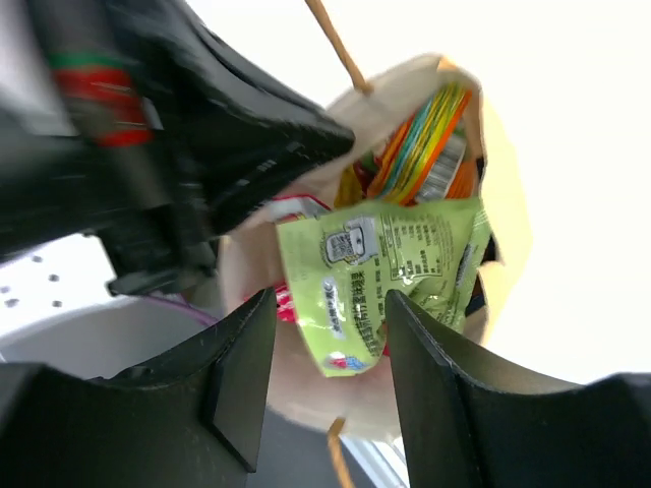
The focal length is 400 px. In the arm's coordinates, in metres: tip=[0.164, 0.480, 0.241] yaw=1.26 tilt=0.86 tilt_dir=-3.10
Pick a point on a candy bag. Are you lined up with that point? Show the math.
Candy bag: at (422, 147)
Going straight down, the gripper lands at: (362, 283)
Gap right in the picture ≈ 0.024 m
Gap up in the picture ≈ 0.063 m
Picture right, in the arm's axes = (cos(yaw), sin(yaw)) = (cos(1.26), sin(1.26)) = (0.306, 0.952)
Picture up, in the arm's axes = (-sin(yaw), cos(yaw)) = (-0.952, 0.306)
Move = gap right · picture right + gap up · picture up = 0.024 · (0.306, 0.952) + 0.063 · (-0.952, 0.306) = (-0.053, 0.042) m
Target = tip + move = (0.164, 0.480) + (-0.053, 0.042) = (0.111, 0.522) m
Distance to move = √((-0.053)² + 0.042²) = 0.068 m
Lined up (within 0.02 m)? 0.068 ≥ 0.02, so no
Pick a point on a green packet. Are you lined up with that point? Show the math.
Green packet: at (397, 259)
Going straight down, the gripper lands at: (362, 283)
Gap right in the picture ≈ 0.015 m
Gap up in the picture ≈ 0.011 m
Picture right, in the arm's axes = (cos(yaw), sin(yaw)) = (cos(1.26), sin(1.26)) = (0.306, 0.952)
Picture up, in the arm's axes = (-sin(yaw), cos(yaw)) = (-0.952, 0.306)
Move = gap right · picture right + gap up · picture up = 0.015 · (0.306, 0.952) + 0.011 · (-0.952, 0.306) = (-0.006, 0.018) m
Target = tip + move = (0.164, 0.480) + (-0.006, 0.018) = (0.158, 0.498) m
Distance to move = √((-0.006)² + 0.018²) = 0.019 m
Lined up (within 0.02 m)? 0.019 < 0.02, so yes
